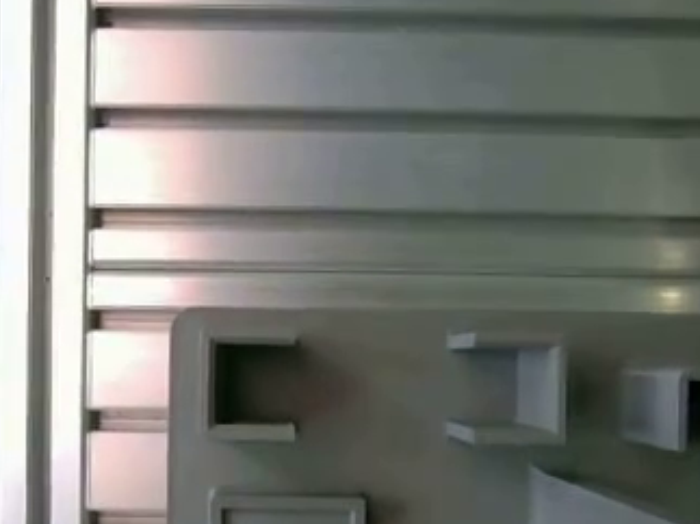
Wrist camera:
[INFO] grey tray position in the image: x=421, y=479
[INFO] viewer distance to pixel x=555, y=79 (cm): 35.7
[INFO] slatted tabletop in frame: Yes
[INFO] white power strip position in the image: White power strip not found
